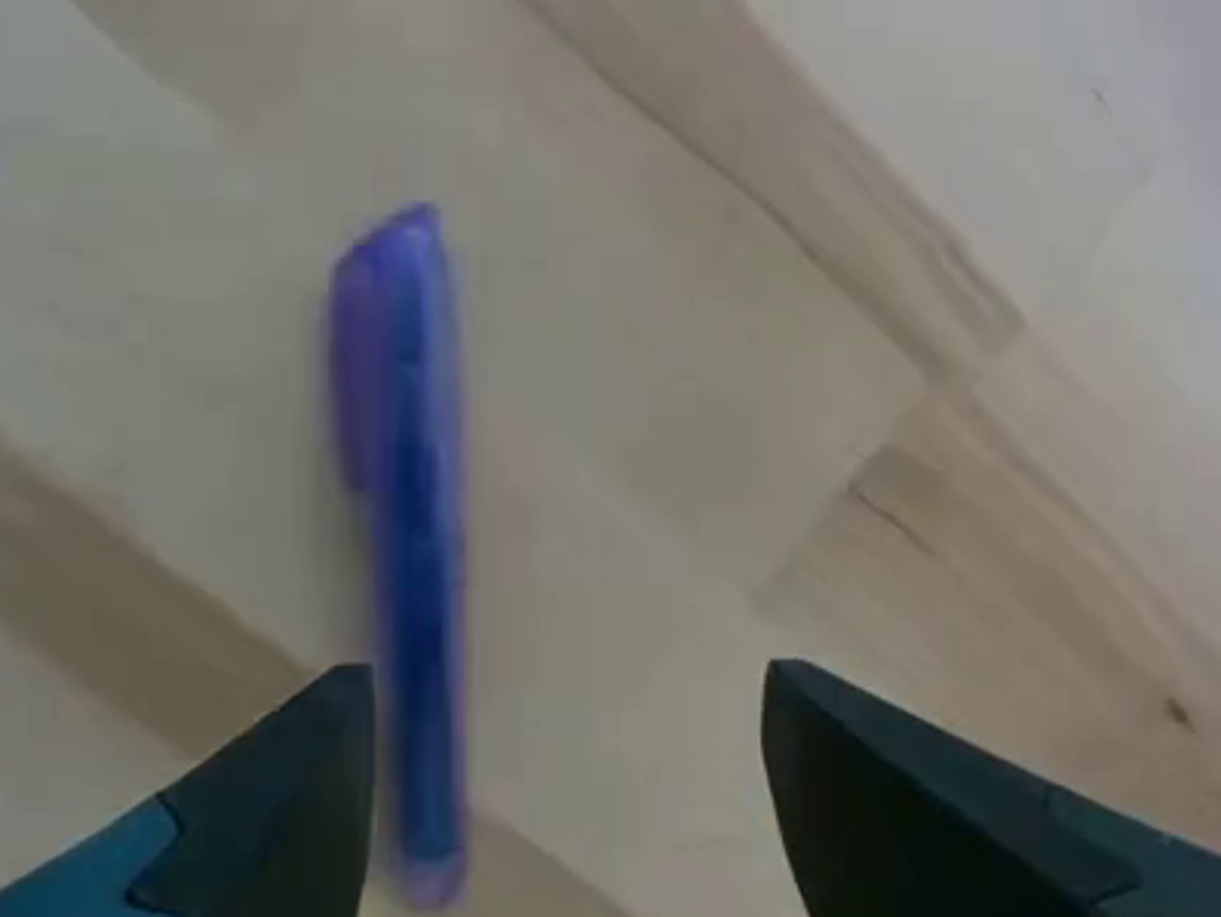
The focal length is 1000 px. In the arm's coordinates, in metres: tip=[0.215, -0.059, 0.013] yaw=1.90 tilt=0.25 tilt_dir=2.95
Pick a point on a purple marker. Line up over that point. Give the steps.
Purple marker: at (403, 525)
Spot straight below the gripper: (542, 646)
Error right in the image ≈ -0.019 m
Error up in the image ≈ 0.017 m
Image right, in the arm's axes = (cos(yaw), sin(yaw)) = (cos(1.90), sin(1.90)) = (-0.323, 0.946)
Image up, in the arm's axes = (-sin(yaw), cos(yaw)) = (-0.946, -0.323)
Move = error right × image right + error up × image up = -0.019 × (-0.323, 0.946) + 0.017 × (-0.946, -0.323) = (-0.010, -0.023) m
Goal = tip + move = (0.215, -0.059) + (-0.010, -0.023) = (0.205, -0.082) m
Distance to move = √((-0.010)² + (-0.023)²) = 0.025 m
Lined up to begin with (within 0.02 m)? 0.025 ≥ 0.02, so no
